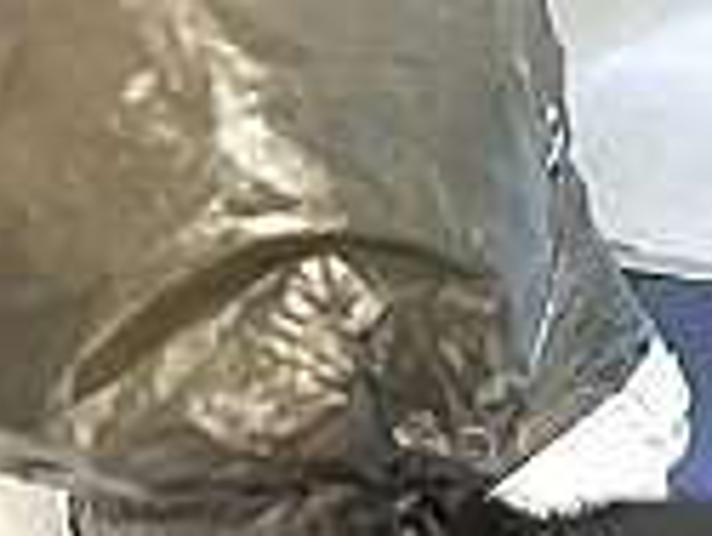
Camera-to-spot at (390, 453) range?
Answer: roughly 12.1 cm
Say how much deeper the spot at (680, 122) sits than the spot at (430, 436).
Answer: roughly 77.8 cm
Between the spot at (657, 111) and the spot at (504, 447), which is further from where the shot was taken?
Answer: the spot at (657, 111)
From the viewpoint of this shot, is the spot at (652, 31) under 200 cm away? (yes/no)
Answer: yes
